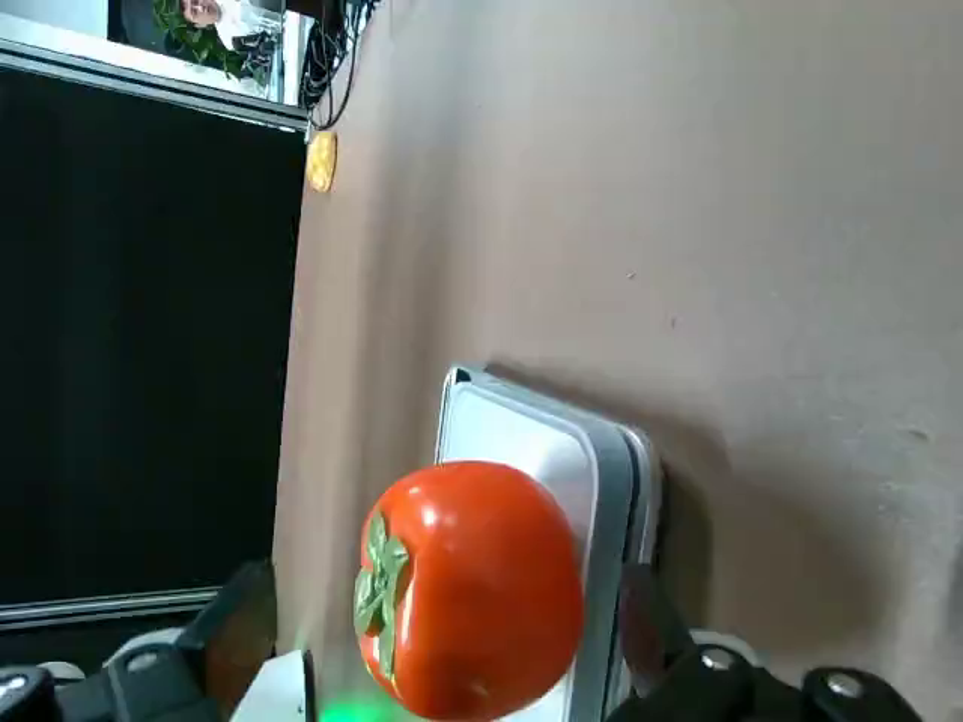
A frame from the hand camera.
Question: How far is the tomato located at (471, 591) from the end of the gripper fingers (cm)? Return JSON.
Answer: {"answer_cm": 1.1}

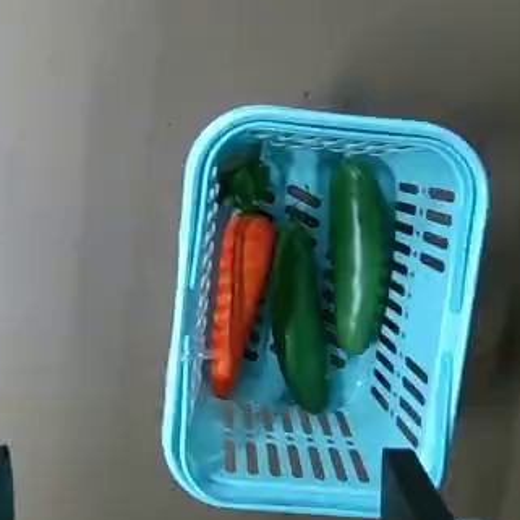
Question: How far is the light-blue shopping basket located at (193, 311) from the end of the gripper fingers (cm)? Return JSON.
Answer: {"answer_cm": 27.2}

